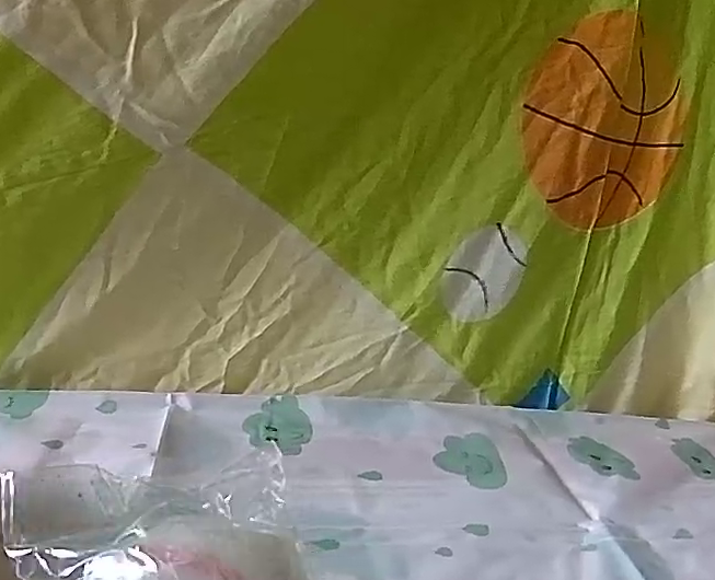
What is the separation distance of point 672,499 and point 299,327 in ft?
0.893

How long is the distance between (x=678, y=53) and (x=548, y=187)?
159 mm

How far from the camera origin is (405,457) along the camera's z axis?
1.291 ft

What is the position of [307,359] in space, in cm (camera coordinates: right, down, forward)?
(-3.5, 4.8, 46.6)

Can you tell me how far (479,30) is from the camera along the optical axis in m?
0.431

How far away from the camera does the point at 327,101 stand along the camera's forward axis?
421 millimetres

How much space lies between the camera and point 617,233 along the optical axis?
472 millimetres

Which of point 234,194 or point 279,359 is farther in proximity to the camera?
point 279,359

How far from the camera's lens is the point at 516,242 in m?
0.463

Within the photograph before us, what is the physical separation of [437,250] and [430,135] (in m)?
0.078

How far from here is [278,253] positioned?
44.8cm

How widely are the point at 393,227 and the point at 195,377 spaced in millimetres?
172

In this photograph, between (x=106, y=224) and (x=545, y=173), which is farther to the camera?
(x=545, y=173)

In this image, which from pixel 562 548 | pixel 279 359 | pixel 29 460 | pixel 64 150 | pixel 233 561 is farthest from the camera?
pixel 279 359

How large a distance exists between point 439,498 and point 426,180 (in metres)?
0.211

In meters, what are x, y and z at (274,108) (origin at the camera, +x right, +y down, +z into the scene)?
(-0.047, -0.115, 0.412)

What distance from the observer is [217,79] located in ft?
1.280

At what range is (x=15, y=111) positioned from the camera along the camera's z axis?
1.199ft

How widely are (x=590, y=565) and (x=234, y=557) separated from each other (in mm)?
251

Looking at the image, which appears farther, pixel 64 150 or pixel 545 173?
pixel 545 173

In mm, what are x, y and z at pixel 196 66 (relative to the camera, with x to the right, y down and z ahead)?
(-89, -139, 385)

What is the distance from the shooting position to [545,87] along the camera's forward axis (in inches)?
17.45

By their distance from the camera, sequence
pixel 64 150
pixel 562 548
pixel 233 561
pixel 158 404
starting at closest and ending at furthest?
pixel 233 561, pixel 562 548, pixel 64 150, pixel 158 404
